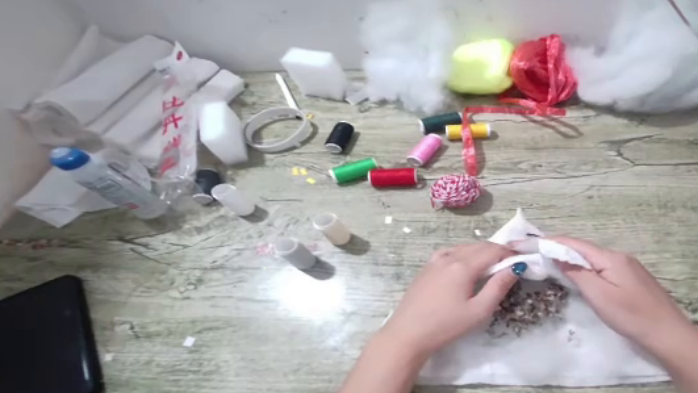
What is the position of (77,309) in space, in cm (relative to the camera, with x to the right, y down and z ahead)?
(-24.9, 14.3, 44.7)

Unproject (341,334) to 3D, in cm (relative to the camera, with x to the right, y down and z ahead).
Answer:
(-0.5, 16.2, 36.8)

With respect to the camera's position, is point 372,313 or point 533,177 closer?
point 372,313

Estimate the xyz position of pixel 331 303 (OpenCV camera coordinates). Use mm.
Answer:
(-15, 133, 394)

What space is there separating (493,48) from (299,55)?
0.798ft

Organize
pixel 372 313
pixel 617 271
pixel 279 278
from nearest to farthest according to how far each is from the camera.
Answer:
pixel 617 271 < pixel 372 313 < pixel 279 278

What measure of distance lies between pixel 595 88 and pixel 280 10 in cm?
41.9

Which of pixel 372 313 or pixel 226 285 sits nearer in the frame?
pixel 372 313

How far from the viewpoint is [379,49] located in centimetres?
53.5

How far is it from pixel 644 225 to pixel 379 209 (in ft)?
0.90

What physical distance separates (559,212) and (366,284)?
21.9cm

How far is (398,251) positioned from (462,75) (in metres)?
0.31

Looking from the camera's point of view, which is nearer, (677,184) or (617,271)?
(617,271)

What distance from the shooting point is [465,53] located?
50.8 centimetres

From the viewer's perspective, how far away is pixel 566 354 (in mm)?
296

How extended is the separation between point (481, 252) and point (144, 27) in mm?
621

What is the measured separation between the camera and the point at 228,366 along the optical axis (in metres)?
0.38

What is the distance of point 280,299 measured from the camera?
41.0cm

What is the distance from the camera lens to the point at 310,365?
1.172 feet

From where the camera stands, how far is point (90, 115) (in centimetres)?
57.6

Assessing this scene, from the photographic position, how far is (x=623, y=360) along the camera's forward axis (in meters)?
0.28

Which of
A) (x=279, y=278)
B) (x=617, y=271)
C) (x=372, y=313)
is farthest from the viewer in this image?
(x=279, y=278)

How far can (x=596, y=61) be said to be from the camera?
46.8 centimetres
